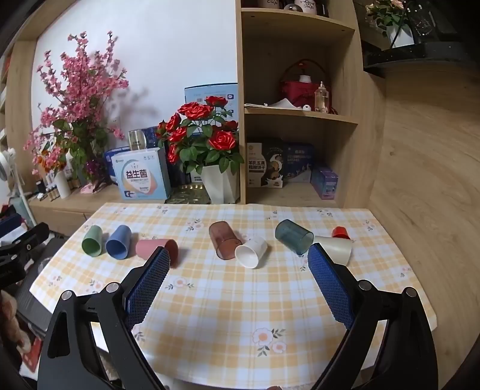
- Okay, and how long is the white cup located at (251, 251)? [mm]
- 84 mm
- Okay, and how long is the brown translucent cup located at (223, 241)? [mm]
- 107 mm
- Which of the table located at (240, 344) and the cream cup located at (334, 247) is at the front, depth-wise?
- the table
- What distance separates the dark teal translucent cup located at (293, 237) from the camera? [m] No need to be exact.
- 0.46 m
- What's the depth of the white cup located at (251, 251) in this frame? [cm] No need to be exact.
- 44 cm
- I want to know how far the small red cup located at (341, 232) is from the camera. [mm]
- 458 mm
